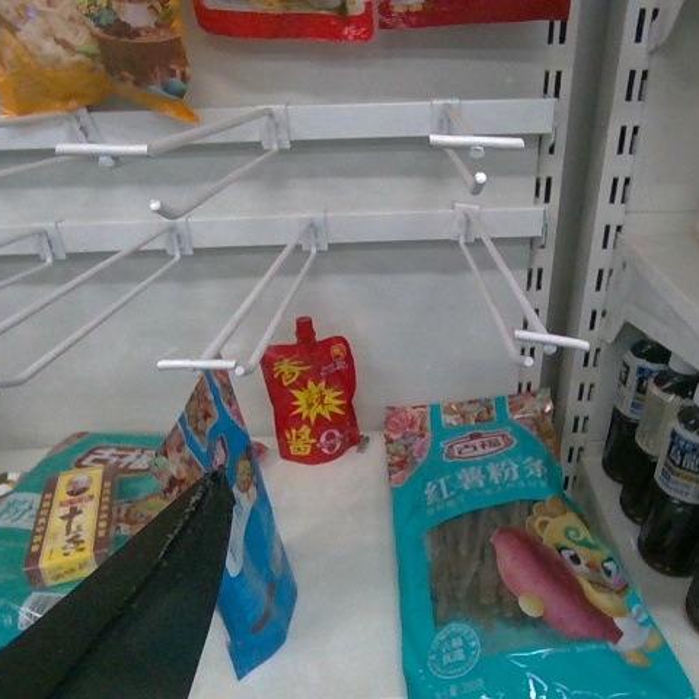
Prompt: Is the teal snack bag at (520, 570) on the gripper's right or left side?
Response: right

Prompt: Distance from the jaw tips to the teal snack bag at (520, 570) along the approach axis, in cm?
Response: 24.5 centimeters

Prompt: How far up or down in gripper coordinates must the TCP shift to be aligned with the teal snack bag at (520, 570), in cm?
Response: 31.3 centimeters down

